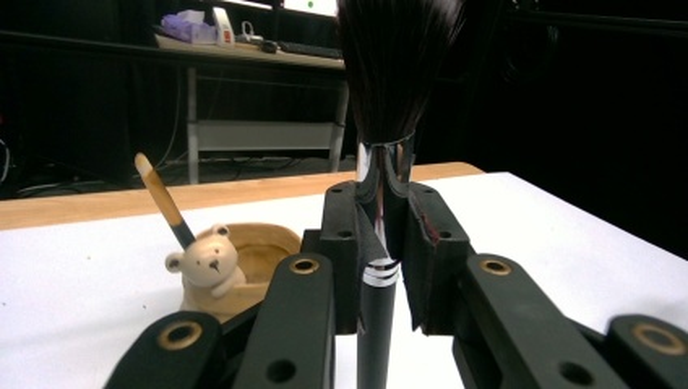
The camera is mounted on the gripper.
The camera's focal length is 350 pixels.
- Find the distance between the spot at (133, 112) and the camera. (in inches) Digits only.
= 63
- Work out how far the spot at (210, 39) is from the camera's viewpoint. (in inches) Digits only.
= 45
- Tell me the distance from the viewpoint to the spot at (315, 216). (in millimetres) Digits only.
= 424
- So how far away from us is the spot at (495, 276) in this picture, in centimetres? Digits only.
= 7
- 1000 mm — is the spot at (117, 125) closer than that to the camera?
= no
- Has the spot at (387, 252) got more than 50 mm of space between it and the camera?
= yes
